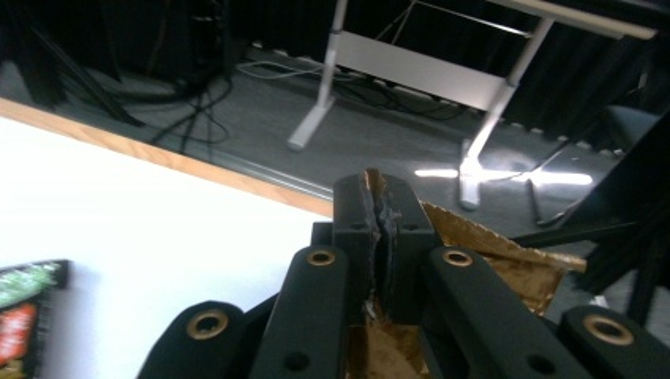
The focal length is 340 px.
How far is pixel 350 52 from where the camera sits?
1519 millimetres

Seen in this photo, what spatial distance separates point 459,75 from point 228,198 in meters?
1.379

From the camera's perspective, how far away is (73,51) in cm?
124.9

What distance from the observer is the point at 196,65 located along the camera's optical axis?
5.054 feet

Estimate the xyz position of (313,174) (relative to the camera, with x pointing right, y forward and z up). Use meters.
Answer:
(-0.081, 1.354, 0.056)

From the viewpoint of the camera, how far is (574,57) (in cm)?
172.0

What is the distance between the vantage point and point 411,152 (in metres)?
1.617

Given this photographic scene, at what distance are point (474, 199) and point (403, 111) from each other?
704 mm

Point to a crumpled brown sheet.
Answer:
(506, 261)

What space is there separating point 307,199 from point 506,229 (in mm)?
1241

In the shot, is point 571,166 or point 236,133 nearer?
point 236,133

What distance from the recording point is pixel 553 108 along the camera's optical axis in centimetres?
191.6

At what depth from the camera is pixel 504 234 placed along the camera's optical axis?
1346 mm

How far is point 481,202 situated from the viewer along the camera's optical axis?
4.796 ft

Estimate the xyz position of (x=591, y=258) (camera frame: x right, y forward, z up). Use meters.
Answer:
(0.879, 1.162, -0.237)

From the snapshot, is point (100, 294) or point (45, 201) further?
point (45, 201)

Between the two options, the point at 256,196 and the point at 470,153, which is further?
the point at 470,153

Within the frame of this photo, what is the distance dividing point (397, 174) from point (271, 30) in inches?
47.28
